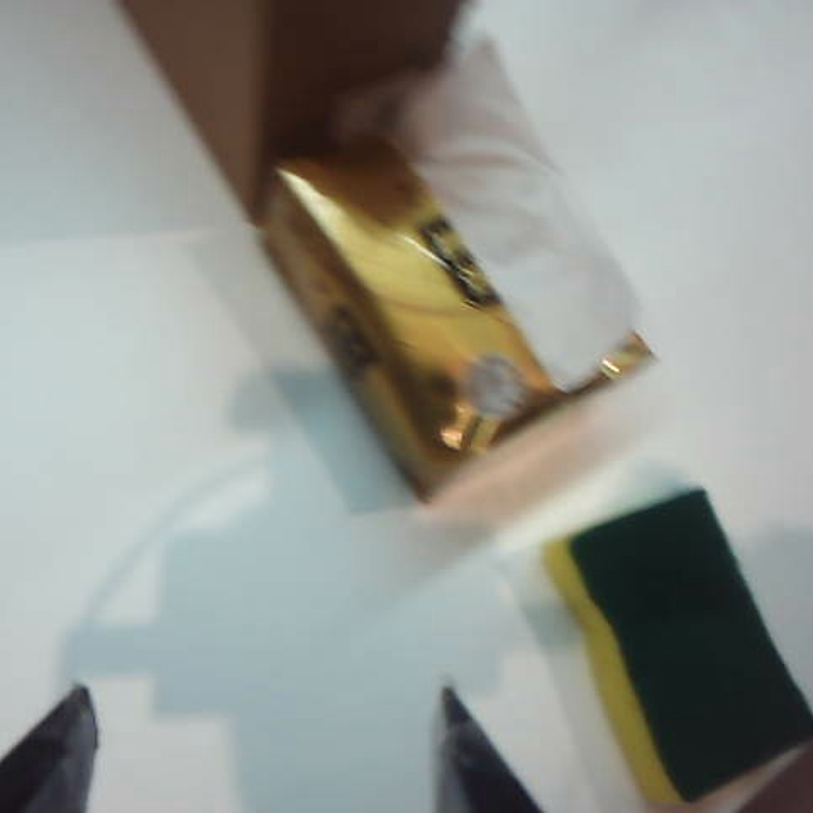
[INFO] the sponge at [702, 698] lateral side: right
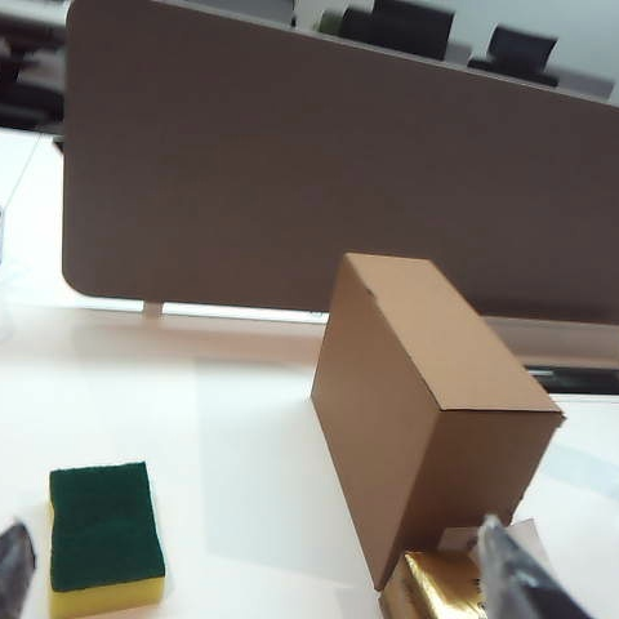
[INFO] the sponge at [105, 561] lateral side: left
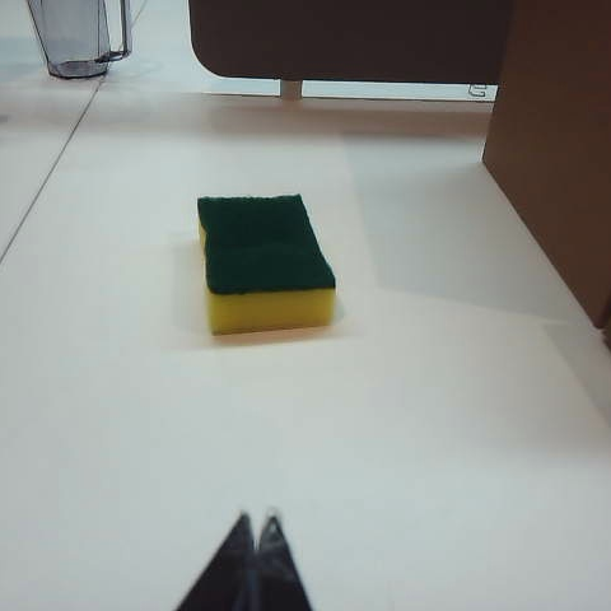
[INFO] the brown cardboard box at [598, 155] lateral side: right
